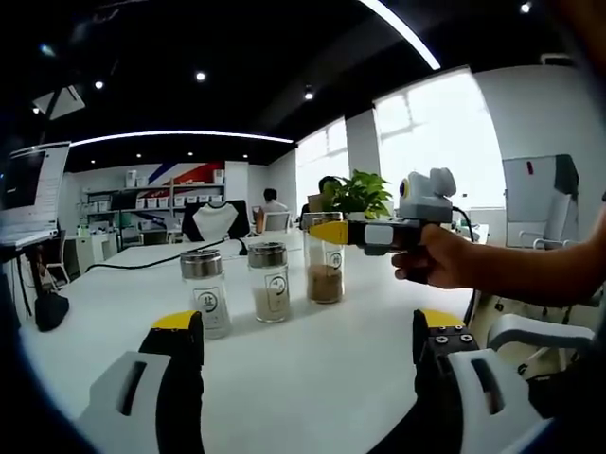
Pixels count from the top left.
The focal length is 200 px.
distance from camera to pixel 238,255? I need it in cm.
59.3 centimeters
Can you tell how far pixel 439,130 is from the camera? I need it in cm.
188.5 centimeters
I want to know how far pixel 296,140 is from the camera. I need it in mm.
4300 millimeters
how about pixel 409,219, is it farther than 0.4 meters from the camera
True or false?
False
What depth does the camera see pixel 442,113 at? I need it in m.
1.788 meters
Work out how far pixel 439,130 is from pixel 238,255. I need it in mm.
2608 millimeters
